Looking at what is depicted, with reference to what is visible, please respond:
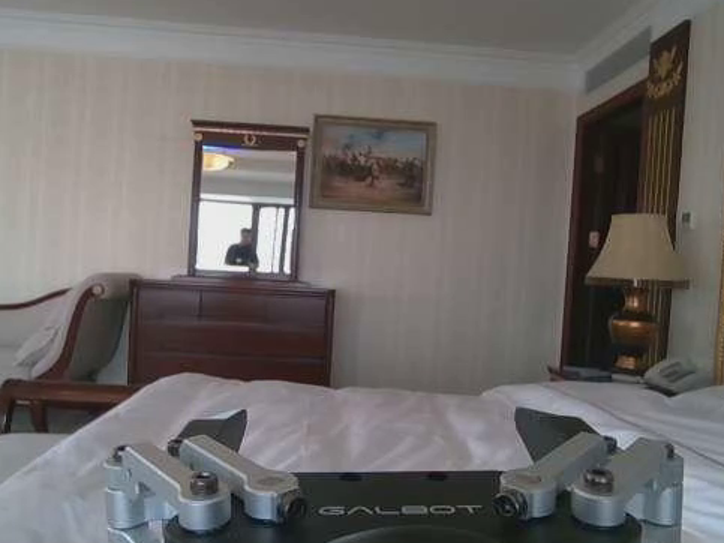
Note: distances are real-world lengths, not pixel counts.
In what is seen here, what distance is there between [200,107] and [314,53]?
0.803 metres

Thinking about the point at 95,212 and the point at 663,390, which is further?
the point at 95,212

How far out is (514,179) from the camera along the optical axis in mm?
3925

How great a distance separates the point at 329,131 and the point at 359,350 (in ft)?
4.662

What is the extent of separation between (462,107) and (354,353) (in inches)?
68.83

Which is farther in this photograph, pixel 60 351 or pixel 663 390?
pixel 60 351

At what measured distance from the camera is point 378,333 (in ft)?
12.640

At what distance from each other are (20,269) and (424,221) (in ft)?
8.455

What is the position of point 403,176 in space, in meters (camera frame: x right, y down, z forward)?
(0.268, -0.613, 3.854)

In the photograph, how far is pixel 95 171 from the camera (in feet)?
12.091

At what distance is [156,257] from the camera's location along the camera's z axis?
372.1cm

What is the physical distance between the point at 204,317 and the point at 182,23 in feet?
6.057

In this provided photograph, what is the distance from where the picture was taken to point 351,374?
384.0 cm

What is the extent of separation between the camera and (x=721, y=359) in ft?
7.845

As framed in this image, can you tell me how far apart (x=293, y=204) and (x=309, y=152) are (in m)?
0.355

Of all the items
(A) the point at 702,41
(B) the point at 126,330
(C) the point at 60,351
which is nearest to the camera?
(A) the point at 702,41

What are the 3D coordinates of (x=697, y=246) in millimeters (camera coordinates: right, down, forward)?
(1465, -107, 2606)

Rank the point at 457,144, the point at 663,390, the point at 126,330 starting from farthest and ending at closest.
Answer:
the point at 457,144 > the point at 126,330 > the point at 663,390

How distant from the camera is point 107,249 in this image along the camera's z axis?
3693 millimetres

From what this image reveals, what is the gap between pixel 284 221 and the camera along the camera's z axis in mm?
3760

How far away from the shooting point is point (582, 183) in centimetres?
379.6

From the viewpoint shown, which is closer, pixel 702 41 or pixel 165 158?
pixel 702 41

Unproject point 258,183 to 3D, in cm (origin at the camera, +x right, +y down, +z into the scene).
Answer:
(-65.5, -55.1, 374.0)
